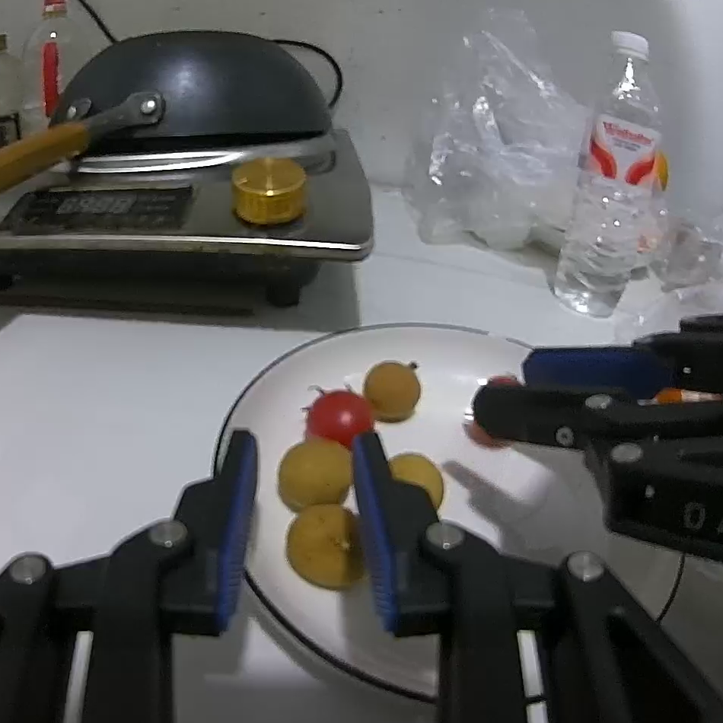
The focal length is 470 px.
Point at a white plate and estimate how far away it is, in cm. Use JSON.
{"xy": [533, 499], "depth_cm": 16.2}
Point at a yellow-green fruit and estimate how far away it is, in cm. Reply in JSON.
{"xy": [323, 537], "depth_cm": 12.4}
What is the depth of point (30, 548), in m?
0.136
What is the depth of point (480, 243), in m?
0.437
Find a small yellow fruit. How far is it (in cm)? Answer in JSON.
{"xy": [390, 386], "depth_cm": 19.2}
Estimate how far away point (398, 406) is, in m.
0.192
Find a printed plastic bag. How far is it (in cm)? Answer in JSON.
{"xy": [495, 167], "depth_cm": 36.7}
